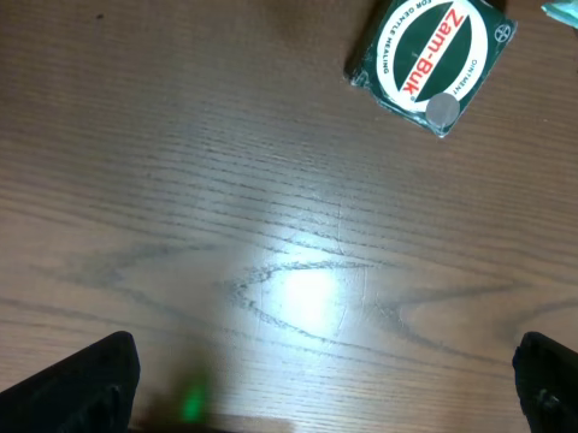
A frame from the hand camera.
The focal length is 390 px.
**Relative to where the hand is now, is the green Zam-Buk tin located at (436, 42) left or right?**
From what I can see, right.

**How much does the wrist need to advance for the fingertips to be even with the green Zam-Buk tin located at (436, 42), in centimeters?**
13 centimeters.

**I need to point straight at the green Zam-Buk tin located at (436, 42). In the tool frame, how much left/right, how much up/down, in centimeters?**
The gripper should go 5 centimeters to the right and 7 centimeters up.

